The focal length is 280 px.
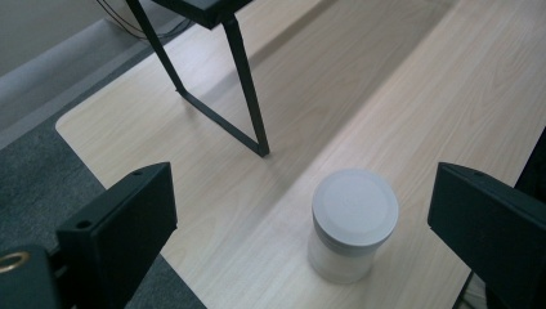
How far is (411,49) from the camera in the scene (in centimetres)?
55.9

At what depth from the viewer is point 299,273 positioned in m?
0.354

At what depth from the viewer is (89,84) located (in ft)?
5.338

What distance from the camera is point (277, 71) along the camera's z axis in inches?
22.46

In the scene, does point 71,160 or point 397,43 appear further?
point 71,160

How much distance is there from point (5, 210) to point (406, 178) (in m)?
1.570

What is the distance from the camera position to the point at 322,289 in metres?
0.342

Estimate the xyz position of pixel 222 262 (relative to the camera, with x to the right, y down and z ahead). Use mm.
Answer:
(-68, 142, 371)

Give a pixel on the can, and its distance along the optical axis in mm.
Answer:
[350,222], 262 mm

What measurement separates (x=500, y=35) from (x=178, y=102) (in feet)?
2.132

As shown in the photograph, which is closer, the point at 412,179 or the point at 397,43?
the point at 412,179

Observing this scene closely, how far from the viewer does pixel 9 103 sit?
148.3 cm

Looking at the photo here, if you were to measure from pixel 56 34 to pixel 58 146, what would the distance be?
1.923 feet

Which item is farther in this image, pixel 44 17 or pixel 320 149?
pixel 44 17

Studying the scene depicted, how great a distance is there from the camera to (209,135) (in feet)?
1.626

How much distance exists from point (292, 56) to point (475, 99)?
34.5 centimetres

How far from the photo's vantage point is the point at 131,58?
5.781 ft

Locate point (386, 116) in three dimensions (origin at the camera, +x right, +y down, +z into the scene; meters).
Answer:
(0.193, -0.065, 0.472)
